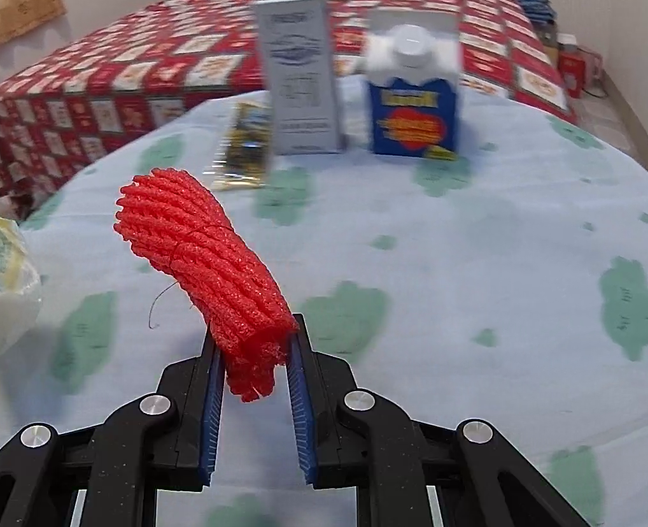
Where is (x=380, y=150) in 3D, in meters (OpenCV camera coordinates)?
(0.047, -0.089, 0.306)

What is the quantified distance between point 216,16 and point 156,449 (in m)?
1.031

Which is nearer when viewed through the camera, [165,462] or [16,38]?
[165,462]

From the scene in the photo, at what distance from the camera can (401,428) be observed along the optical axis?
7.2cm

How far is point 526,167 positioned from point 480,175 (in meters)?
0.044

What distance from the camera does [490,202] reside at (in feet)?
0.828

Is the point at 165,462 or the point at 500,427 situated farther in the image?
the point at 500,427

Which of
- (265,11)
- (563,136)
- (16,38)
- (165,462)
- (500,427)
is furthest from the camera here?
(16,38)

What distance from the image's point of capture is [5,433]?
148 millimetres

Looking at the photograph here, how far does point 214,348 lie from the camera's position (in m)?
0.099

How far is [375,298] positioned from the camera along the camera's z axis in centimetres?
21.2

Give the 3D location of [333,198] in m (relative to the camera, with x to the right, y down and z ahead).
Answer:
(0.007, -0.045, 0.272)

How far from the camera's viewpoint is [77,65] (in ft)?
2.476

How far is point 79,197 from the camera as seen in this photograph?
288 mm

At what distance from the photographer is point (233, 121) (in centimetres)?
33.4

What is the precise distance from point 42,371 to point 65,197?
7.05 inches

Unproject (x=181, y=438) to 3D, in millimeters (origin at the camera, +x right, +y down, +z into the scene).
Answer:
(-26, 35, 69)

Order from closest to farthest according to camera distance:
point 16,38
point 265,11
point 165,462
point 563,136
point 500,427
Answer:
point 165,462
point 500,427
point 265,11
point 563,136
point 16,38

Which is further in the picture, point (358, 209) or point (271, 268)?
point (358, 209)

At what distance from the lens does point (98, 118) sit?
0.682 m

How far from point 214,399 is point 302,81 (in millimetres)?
251

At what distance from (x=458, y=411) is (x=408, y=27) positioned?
0.785ft

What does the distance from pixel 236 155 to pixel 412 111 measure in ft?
0.467
